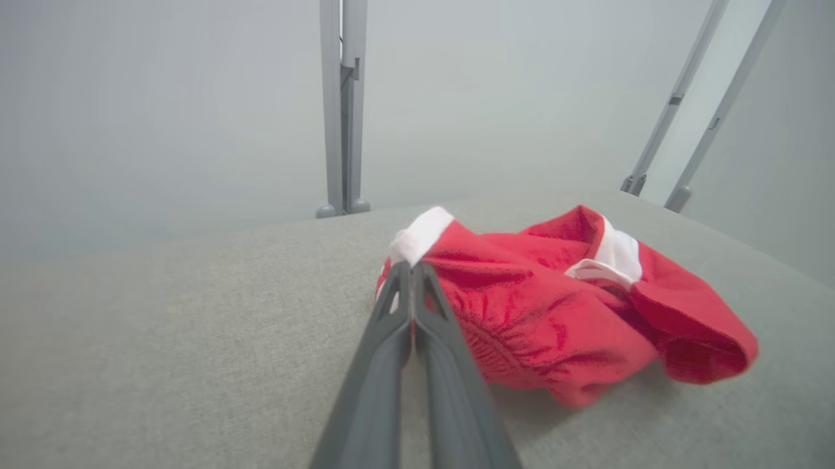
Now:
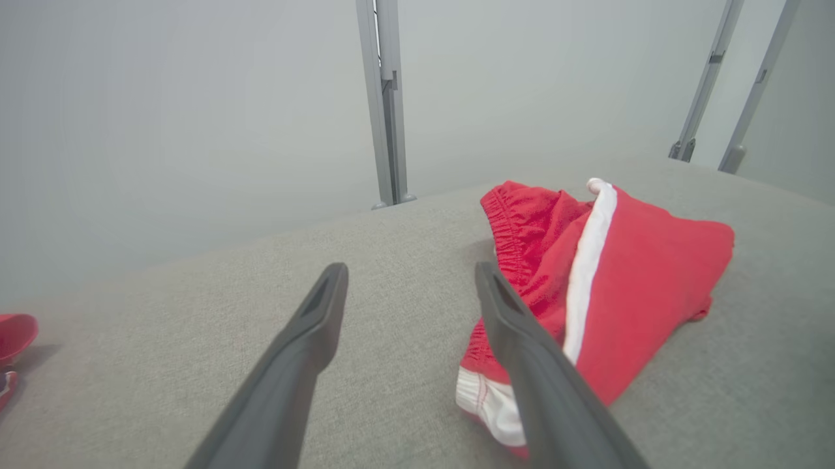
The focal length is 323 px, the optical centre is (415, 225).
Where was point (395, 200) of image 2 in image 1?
[345, 205]
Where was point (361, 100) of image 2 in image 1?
[315, 86]
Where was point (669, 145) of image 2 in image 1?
[622, 178]
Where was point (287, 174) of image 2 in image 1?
[214, 161]
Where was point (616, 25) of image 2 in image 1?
[592, 51]
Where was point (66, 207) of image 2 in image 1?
out of view
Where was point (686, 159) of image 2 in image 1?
[636, 193]
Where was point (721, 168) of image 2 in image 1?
[667, 205]
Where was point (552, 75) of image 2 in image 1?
[524, 92]
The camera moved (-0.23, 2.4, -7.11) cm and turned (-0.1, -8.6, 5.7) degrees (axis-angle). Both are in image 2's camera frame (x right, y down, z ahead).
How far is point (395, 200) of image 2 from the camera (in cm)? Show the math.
In image 1: (345, 205)
Lens distortion: small
Corrected for the turn = (345, 205) rotated by (0.1, 8.6, -5.7) degrees = (393, 209)
Shift in y = 209 - 200 = 9 px, too small to triangulate
Estimated depth ~ 75.5 cm
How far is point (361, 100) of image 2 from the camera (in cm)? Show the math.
In image 1: (315, 86)
Lens distortion: small
Corrected for the turn = (315, 86) rotated by (0.1, 8.6, -5.7) degrees = (353, 98)
Shift in x = 353 - 361 = -8 px, too small to triangulate
Estimated depth ~ 61.7 cm
